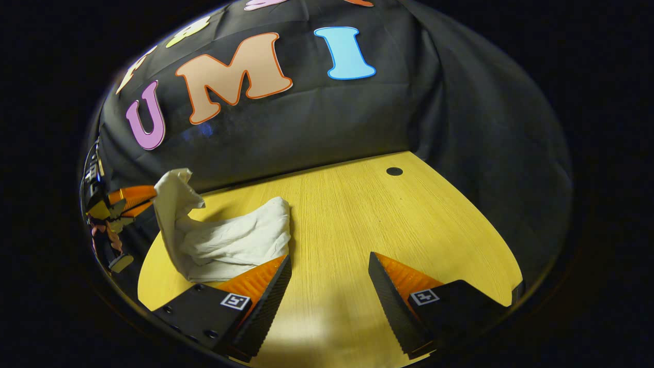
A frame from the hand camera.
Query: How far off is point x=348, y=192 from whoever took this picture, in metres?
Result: 0.469 metres
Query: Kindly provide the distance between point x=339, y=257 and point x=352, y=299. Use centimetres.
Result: 10.0 centimetres
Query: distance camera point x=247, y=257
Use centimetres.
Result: 29.2 centimetres
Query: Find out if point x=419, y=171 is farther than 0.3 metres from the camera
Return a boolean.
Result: true
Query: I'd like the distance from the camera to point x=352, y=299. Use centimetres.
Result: 20.7 centimetres
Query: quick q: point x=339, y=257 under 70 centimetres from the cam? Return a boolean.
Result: true
